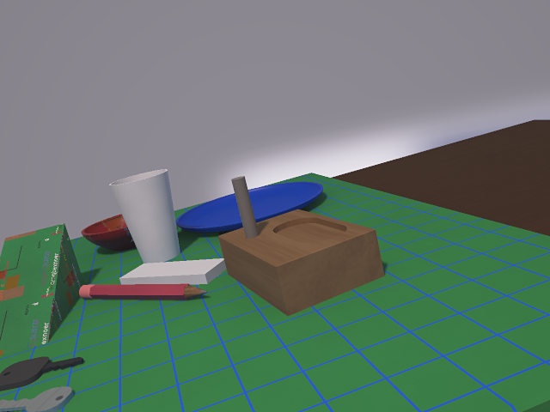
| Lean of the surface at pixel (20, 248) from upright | 64° |
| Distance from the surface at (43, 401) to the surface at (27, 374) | 0.041 m |
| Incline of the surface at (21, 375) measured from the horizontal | 0° |
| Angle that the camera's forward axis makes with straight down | 78° |
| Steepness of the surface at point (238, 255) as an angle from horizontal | 90° |
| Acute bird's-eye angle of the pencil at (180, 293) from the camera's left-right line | 29° |
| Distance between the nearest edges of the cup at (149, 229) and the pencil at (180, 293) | 0.060 m |
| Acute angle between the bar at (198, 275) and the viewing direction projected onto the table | 61° |
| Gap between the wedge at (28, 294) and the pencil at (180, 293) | 0.007 m |
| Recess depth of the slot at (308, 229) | 0.004 m |
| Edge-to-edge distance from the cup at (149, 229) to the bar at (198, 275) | 0.018 m |
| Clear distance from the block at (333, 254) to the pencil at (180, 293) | 0.025 m |
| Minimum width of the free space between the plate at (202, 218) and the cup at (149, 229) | 0.025 m |
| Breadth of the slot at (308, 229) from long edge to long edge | 0.033 m |
